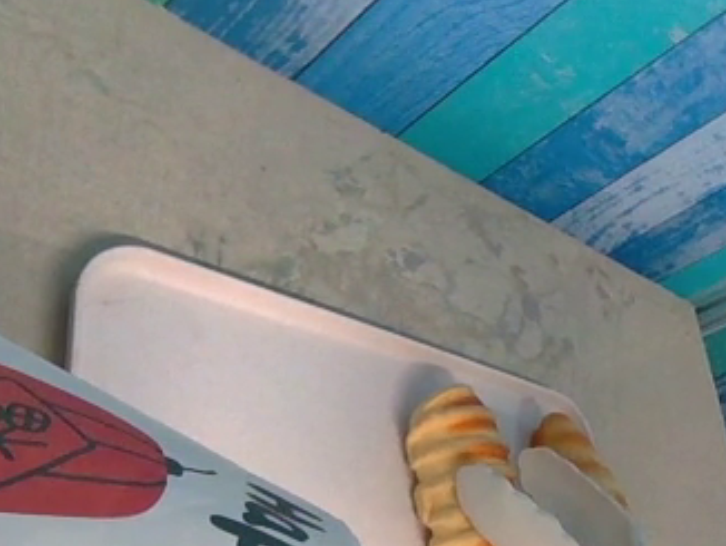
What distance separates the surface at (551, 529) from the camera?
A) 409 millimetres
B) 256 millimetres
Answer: A
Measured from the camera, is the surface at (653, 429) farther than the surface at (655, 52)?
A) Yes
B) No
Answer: A
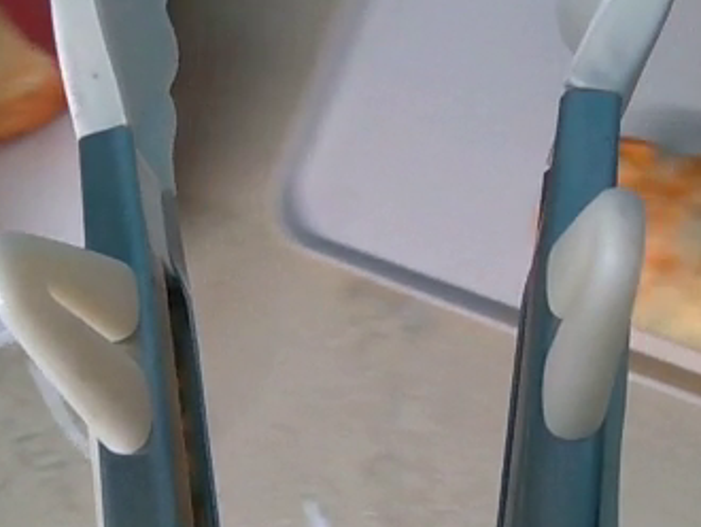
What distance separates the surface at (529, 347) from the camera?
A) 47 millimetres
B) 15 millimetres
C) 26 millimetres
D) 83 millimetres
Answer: D
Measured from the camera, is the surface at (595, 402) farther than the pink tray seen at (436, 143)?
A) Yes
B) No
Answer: B
